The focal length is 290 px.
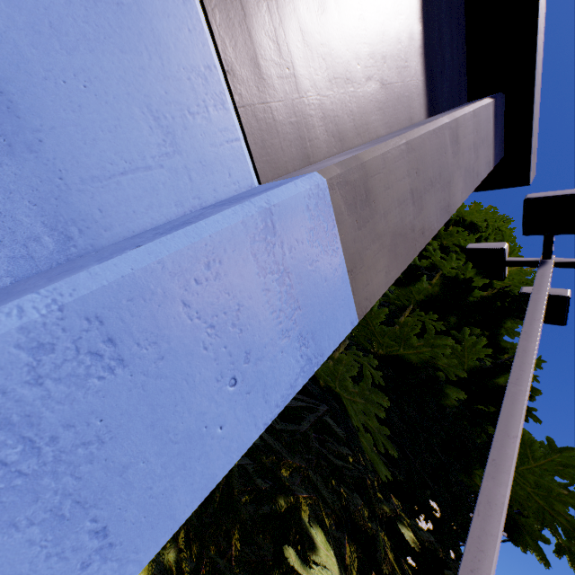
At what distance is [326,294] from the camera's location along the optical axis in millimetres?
1578

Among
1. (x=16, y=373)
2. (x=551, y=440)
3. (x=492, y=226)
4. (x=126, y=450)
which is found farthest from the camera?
(x=492, y=226)

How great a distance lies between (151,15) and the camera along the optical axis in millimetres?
1291

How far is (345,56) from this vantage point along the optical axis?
232 centimetres

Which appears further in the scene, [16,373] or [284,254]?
[284,254]

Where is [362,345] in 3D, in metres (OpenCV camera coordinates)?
(1.06, 0.82, 4.07)

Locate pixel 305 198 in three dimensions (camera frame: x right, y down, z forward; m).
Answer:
(0.08, -0.43, 1.39)

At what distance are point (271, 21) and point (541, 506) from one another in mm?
5487

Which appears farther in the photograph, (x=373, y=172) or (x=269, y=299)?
(x=373, y=172)

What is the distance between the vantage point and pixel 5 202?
1013mm

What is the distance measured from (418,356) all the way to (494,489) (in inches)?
58.5

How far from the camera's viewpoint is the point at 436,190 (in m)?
2.66

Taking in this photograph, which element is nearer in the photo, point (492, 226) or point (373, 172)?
point (373, 172)

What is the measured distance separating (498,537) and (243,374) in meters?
2.44

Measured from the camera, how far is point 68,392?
78cm

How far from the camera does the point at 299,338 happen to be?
4.75ft

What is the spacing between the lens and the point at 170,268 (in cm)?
95

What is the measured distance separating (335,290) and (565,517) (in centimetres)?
418

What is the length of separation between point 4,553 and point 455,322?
17.2 ft

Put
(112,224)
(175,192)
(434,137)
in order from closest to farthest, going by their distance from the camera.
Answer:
(112,224)
(175,192)
(434,137)

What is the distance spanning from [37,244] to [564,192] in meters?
6.35

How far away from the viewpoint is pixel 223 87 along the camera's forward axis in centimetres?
157

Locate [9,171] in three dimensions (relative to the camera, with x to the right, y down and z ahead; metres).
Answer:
(-0.98, -0.41, 1.01)
